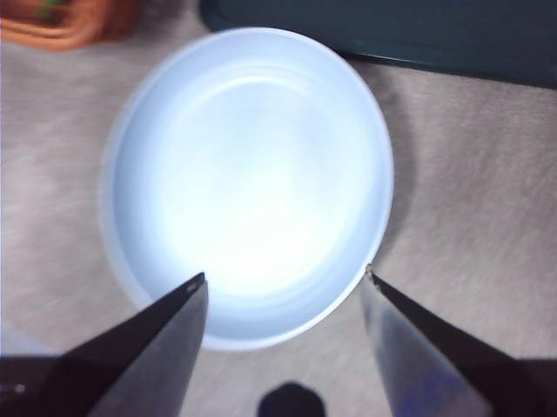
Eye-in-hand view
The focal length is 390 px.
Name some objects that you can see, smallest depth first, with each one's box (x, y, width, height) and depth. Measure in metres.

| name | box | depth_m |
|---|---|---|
| dark teal tray | [200, 0, 357, 88] | 0.219 |
| light blue plastic object | [102, 28, 291, 322] | 0.268 |

